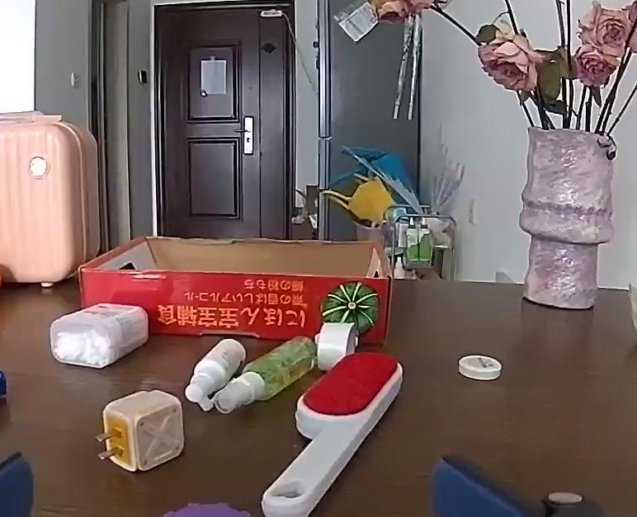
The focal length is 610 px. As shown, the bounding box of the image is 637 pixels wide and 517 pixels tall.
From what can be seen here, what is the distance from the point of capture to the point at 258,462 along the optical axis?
379 mm

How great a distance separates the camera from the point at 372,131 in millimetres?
3326

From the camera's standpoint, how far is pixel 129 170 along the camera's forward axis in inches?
171.20

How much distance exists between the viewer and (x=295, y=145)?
499.5cm

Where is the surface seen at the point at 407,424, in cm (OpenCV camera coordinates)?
(6.8, 12.2, 44.6)

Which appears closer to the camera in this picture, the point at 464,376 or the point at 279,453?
the point at 279,453

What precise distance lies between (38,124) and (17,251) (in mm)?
182

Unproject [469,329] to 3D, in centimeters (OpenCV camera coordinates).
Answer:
(17.1, 7.8, 68.0)

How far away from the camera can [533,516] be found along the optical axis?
0.306 ft

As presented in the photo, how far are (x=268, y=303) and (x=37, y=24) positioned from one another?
2843mm

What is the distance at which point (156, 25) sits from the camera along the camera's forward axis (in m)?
4.80

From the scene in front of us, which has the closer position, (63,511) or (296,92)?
(63,511)

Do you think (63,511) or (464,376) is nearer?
(63,511)

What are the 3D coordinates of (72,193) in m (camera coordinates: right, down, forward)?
(-0.336, -0.095, 0.799)

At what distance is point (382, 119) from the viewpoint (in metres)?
3.31

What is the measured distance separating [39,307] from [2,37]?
2.65m

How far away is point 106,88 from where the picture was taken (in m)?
4.17

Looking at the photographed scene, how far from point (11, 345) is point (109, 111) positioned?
13.086 feet

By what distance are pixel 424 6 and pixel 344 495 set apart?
570 millimetres

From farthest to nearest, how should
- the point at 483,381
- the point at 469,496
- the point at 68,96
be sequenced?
1. the point at 68,96
2. the point at 483,381
3. the point at 469,496

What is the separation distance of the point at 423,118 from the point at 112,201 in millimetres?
2305

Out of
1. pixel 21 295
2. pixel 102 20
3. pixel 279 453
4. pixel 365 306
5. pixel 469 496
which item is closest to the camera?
pixel 469 496

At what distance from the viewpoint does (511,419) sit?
0.46m
